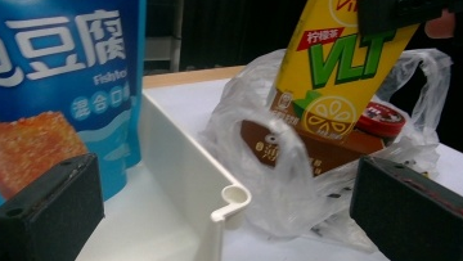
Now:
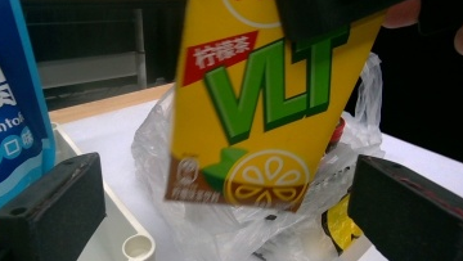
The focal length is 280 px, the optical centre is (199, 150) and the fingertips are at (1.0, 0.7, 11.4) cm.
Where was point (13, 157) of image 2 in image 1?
[115, 106]
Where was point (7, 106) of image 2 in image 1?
[118, 58]
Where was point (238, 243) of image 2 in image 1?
[304, 213]
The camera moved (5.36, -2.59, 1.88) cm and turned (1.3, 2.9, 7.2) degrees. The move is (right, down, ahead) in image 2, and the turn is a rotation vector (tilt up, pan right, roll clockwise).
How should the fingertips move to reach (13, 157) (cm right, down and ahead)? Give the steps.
Match in image 1: (115, 106)
Lens distortion: small
Corrected for the turn = (115, 106) rotated by (-1.3, -2.9, -7.2) degrees = (95, 124)
Parallax in x = 95 - 13 = 82 px
Pixels from centre = 95 - 199 = -104 px
Depth = (focal length × move right - pixels from centre × move ahead) / parallax = (280 × 5.36 - (-104) × 1.88) / 82 = (1500.8 - (-195.52)) / 82 = 1696.32 / 82 = 20.7 cm
Right of the camera ≈ -13.9 cm
Down from the camera ≈ 0.5 cm
Offset = (right, down, depth) - fingertips = (-13.9, 0.5, 20.7) - (1.0, 0.7, 11.4) = (-14.9, -0.2, 9.3) cm
If I closed now, would that point be between the fingertips? no
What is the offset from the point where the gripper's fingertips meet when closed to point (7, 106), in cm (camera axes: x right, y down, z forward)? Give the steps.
Match in image 1: (118, 58)
Lens distortion: small
Corrected for the turn = (118, 58) rotated by (-1.3, -2.9, -7.2) degrees = (92, 75)
Parallax in x = 92 - 7 = 85 px
Pixels from centre = 92 - 199 = -107 px
Depth = (focal length × move right - pixels from centre × move ahead) / parallax = (280 × 5.36 - (-107) × 1.88) / 85 = (1500.8 - (-201.16)) / 85 = 1701.96 / 85 = 20.0 cm
Right of the camera ≈ -13.9 cm
Down from the camera ≈ -3.2 cm
Offset = (right, down, depth) - fingertips = (-13.9, -3.2, 20.0) - (1.0, 0.7, 11.4) = (-14.9, -3.9, 8.6) cm
If I closed now, would that point be between the fingertips? no
